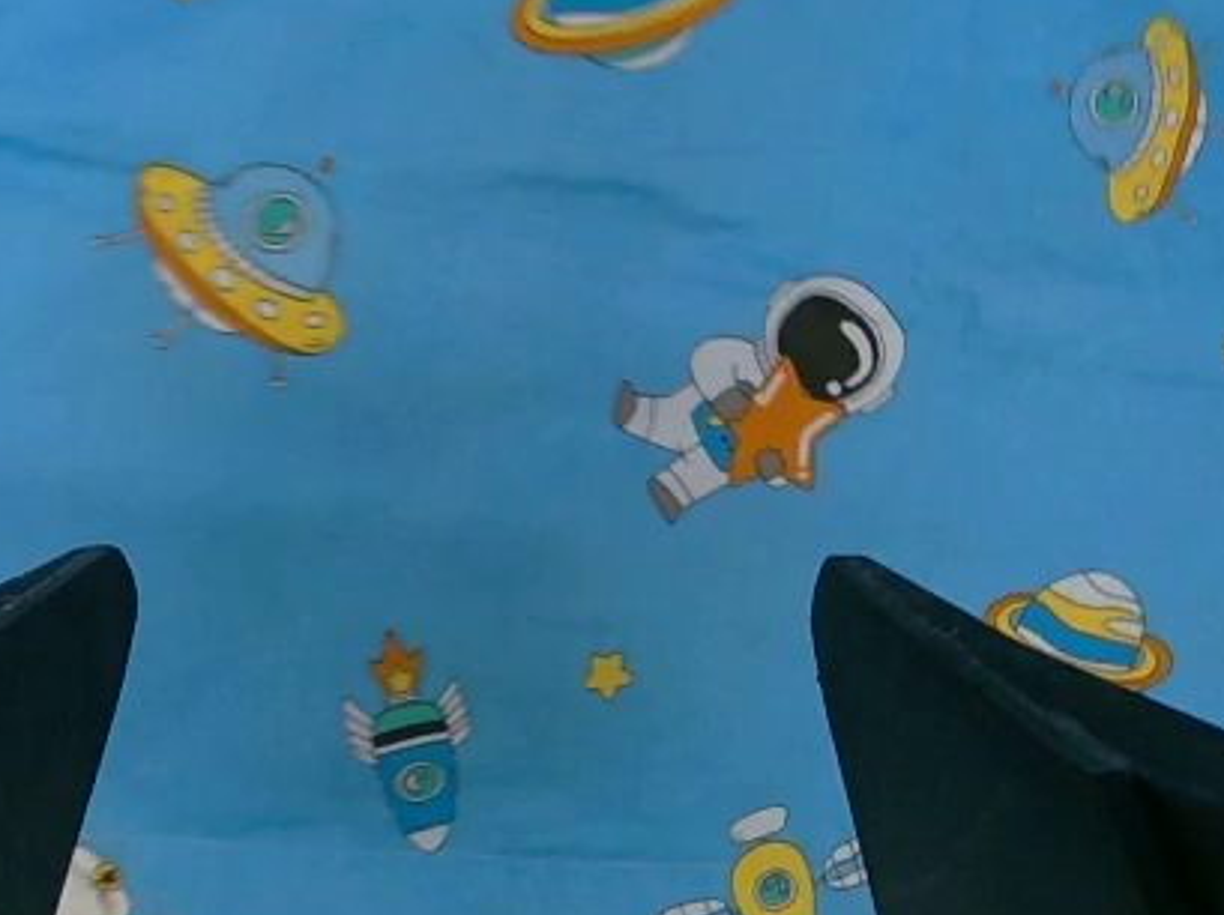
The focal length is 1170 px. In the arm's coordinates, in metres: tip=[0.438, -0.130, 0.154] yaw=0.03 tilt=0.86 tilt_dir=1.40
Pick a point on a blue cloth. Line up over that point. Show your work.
Blue cloth: pixel (782, 168)
Spot straight below the gripper: (370, 492)
Gap right in the image ~ 0.102 m
Gap up in the image ~ 0.080 m
Image right, in the arm's axes = (cos(yaw), sin(yaw)) = (cos(0.03), sin(0.03)) = (1.000, 0.030)
Image up, in the arm's axes = (-sin(yaw), cos(yaw)) = (-0.030, 1.000)
Move = gap right * image right + gap up * image up = 0.102 * (1.000, 0.030) + 0.080 * (-0.030, 1.000) = (0.100, 0.083) m
New position = tip + move = (0.438, -0.130) + (0.100, 0.083) = (0.538, -0.047) m
Distance to move = sqrt(0.100**2 + 0.083**2) = 0.130 m
Lined up to begin with (within 0.02 m)? 0.130 >= 0.02, so no
